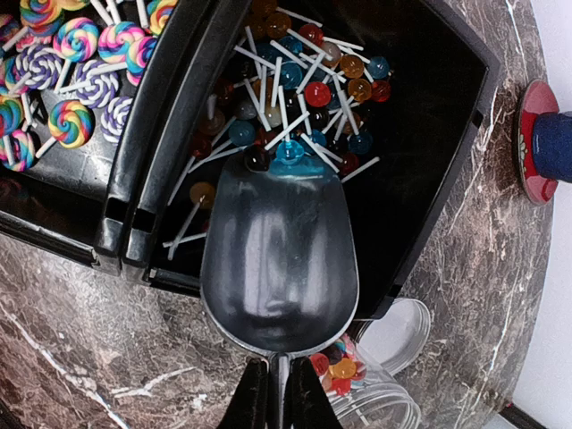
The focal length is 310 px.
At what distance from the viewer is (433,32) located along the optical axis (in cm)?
11.0

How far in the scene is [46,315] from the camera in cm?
15.6

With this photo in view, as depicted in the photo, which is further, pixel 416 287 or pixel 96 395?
pixel 416 287

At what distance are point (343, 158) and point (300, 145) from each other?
0.090 feet

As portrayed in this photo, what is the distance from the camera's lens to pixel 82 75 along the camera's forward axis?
4.93 inches

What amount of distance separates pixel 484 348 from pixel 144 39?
19.44 inches

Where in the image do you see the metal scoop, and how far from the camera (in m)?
(278, 249), 0.129 m

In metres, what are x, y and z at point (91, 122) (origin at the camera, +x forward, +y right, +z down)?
(0.137, -0.099, -0.049)

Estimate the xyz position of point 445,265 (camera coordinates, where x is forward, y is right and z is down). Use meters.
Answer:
(0.261, 0.161, 0.049)

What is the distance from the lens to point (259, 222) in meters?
0.135

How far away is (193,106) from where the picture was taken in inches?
3.32

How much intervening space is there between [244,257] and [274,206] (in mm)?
32

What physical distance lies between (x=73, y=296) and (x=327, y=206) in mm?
165

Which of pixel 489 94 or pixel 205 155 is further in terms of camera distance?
pixel 205 155

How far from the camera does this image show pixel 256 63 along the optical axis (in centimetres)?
13.9

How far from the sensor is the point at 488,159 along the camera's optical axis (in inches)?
10.13

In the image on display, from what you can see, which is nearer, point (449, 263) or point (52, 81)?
point (52, 81)

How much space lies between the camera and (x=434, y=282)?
0.260 meters
